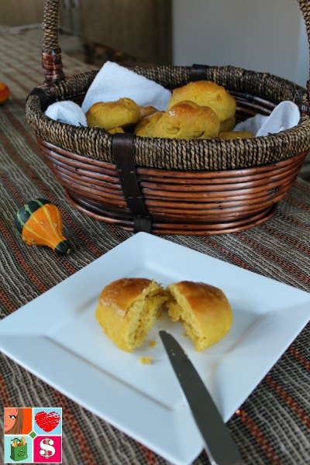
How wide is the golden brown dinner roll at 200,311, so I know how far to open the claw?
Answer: Probably around 0.047 m.
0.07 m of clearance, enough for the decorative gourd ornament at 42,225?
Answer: yes
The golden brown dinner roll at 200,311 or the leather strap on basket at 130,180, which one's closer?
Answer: The golden brown dinner roll is nearer the lens.
